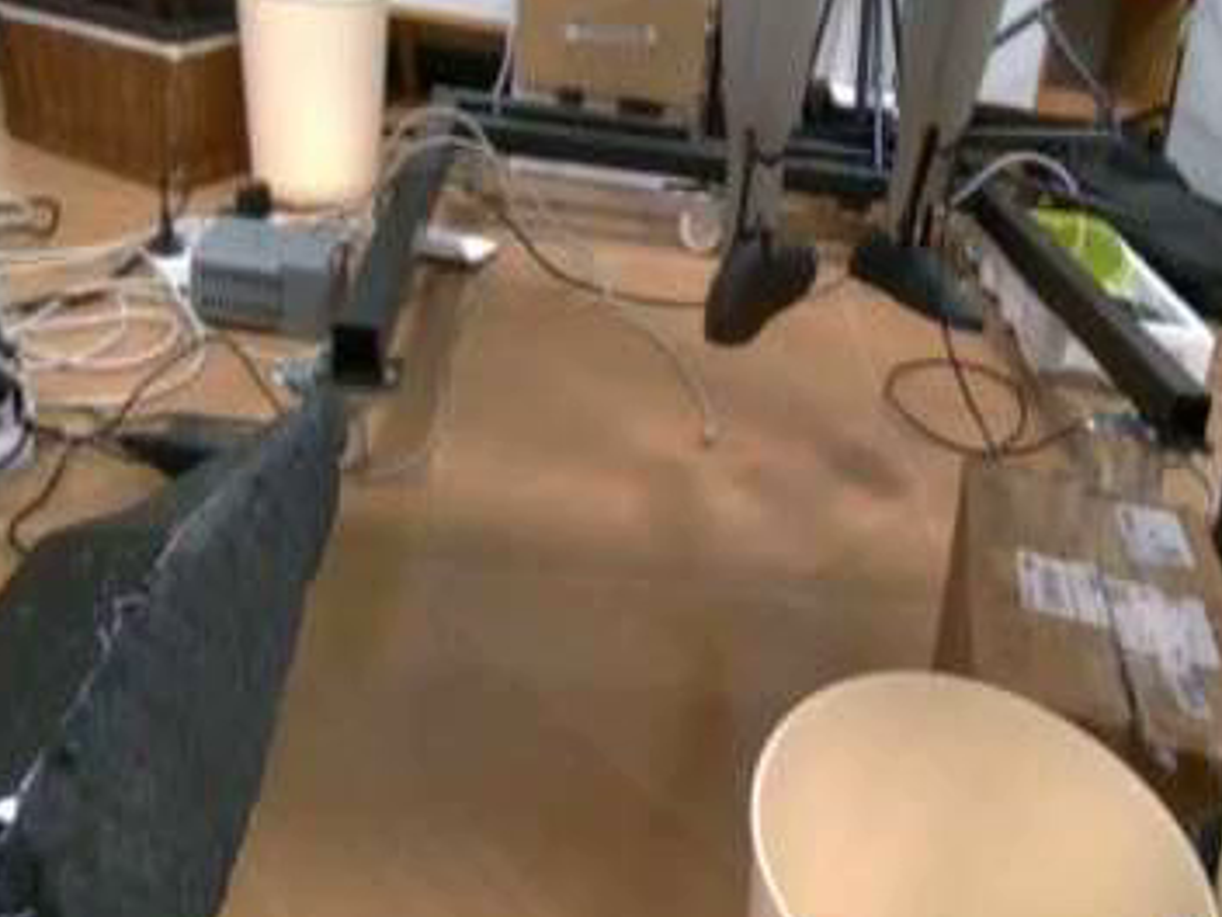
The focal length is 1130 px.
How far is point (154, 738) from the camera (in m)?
0.084
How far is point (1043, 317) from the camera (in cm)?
170.4
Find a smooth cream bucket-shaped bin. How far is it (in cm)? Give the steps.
Location: (314, 15)
Edges: (244, 83), (383, 83)
Size in the image = 383 - 244 = 139 px
Real size ≈ 21.7 cm
Distance from the camera = focal length * real size / size in the image = 1130 * 21.7 / 139 = 176.4 cm
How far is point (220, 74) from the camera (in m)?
1.886
